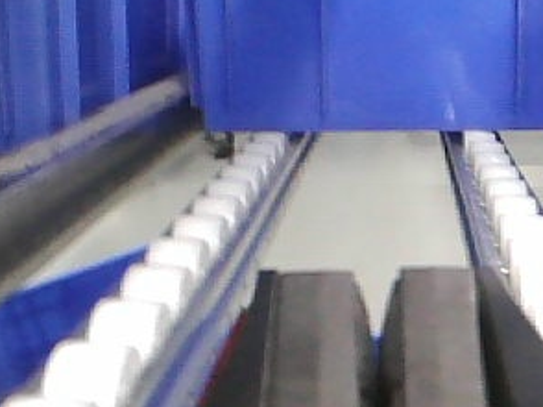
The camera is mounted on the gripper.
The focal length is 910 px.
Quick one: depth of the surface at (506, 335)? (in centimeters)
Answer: It's 9.9 cm away.
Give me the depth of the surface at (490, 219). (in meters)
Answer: I'd estimate 0.472 m.
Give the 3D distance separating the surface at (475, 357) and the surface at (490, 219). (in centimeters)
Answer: 38.7 cm
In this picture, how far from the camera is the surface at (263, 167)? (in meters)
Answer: I'd say 0.568 m.
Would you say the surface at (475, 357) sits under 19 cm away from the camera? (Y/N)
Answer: Y.
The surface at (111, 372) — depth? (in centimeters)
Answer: About 31.5 cm from the camera.
